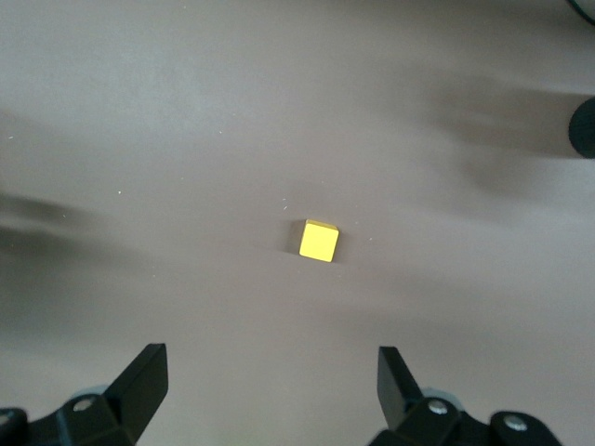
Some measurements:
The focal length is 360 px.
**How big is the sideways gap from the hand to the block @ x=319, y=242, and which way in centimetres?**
4.3 centimeters right

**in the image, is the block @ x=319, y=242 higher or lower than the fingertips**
higher

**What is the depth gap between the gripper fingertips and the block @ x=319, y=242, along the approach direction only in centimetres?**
37.6 centimeters

